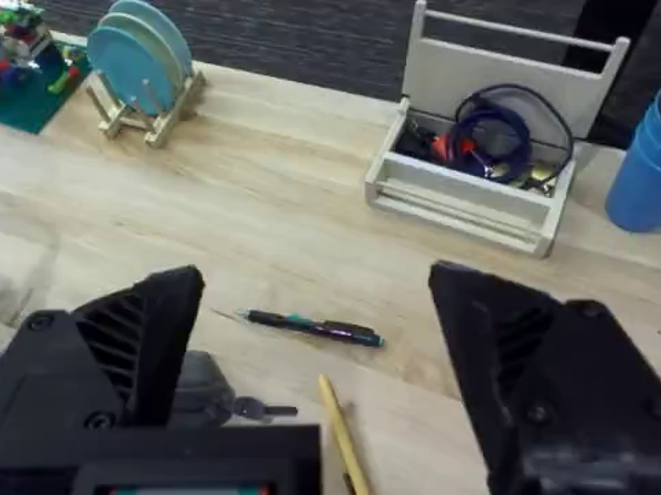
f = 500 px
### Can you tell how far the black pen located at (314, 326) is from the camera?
47.2 centimeters

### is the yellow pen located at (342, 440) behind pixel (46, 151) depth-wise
No

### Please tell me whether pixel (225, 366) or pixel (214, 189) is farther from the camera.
Pixel (214, 189)

